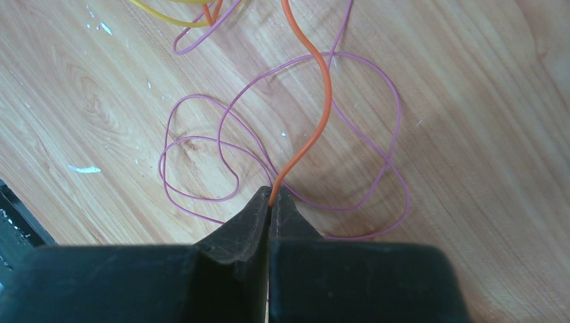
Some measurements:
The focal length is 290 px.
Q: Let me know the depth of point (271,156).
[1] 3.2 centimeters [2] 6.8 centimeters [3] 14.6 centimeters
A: [3]
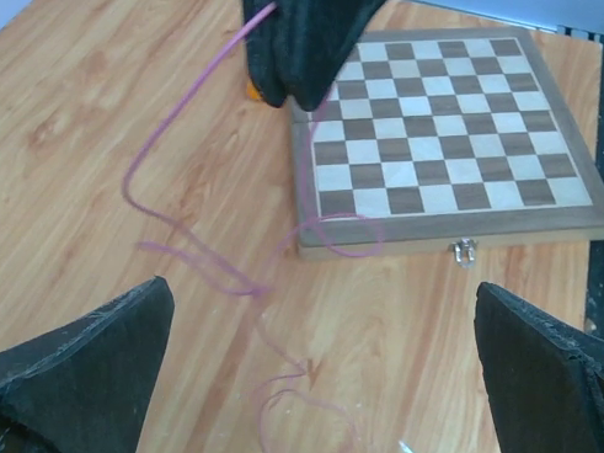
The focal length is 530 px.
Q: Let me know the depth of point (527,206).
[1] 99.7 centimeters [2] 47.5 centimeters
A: [2]
